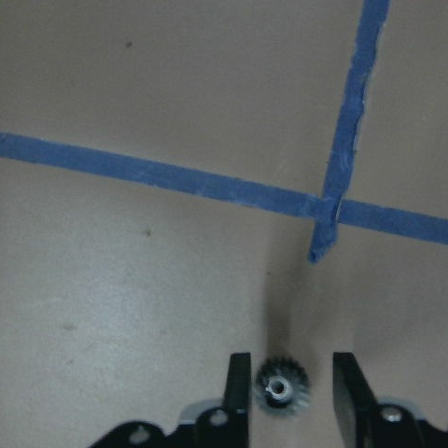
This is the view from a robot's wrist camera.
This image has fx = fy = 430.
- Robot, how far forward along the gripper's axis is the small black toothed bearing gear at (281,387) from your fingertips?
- approximately 0.6 in
